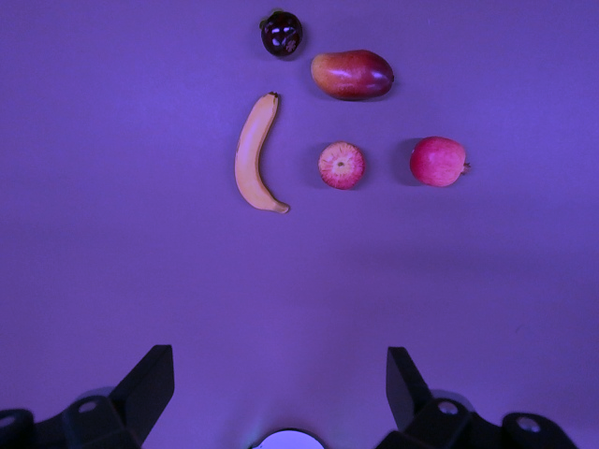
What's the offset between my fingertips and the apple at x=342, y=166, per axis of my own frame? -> right 69 millimeters; up 120 millimeters; forward 384 millimeters
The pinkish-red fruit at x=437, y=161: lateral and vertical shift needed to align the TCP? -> right 202 millimeters; up 127 millimeters
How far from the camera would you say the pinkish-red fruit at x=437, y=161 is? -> 516 millimeters
